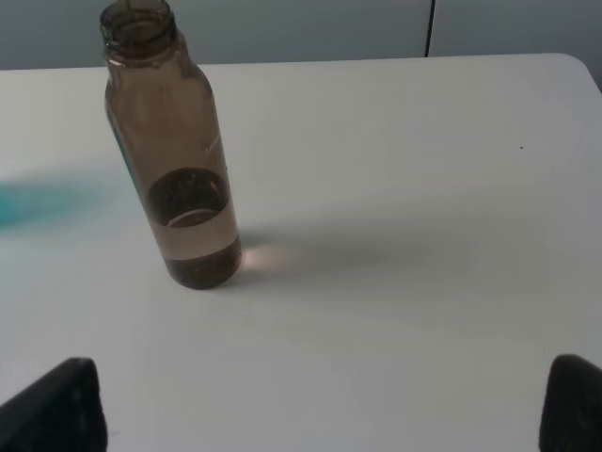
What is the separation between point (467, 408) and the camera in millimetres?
380

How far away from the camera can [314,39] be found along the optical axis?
747mm

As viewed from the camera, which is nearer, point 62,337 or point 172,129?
point 172,129

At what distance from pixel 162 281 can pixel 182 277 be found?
0.088ft

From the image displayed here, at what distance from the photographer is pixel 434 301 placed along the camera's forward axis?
0.434 m

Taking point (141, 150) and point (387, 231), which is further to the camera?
point (387, 231)

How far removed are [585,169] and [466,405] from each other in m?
0.265

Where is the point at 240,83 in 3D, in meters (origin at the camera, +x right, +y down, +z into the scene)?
(-0.068, -0.157, 0.625)

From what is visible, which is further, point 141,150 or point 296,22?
point 296,22

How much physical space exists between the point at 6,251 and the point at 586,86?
0.579 m

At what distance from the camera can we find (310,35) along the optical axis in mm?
743

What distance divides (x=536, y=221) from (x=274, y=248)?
0.724 ft

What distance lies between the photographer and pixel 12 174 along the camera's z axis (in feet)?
1.759

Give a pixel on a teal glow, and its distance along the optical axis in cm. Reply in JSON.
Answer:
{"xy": [39, 202], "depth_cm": 51.2}

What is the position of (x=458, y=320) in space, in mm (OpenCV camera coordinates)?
(114, 69, 423)

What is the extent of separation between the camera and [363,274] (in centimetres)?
45.2

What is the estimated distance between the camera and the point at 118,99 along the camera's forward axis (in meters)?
0.307

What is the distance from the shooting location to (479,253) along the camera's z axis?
0.463 m
